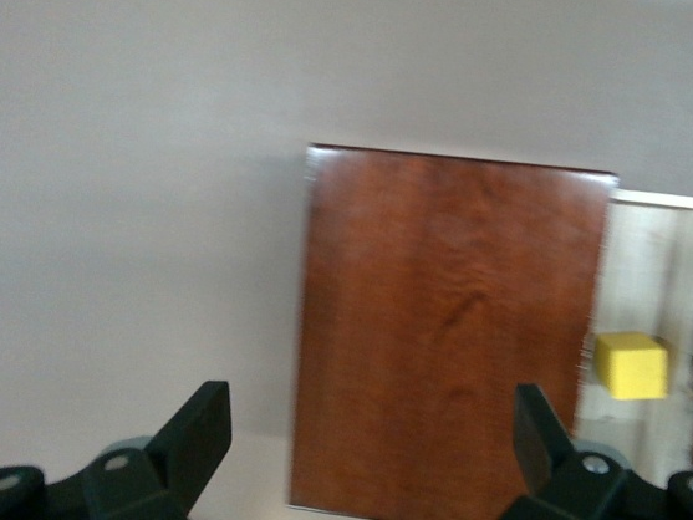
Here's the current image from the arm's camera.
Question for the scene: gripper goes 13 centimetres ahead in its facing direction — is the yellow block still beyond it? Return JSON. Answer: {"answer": true}
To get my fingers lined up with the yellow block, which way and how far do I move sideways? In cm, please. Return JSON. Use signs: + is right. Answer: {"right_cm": 23.2}
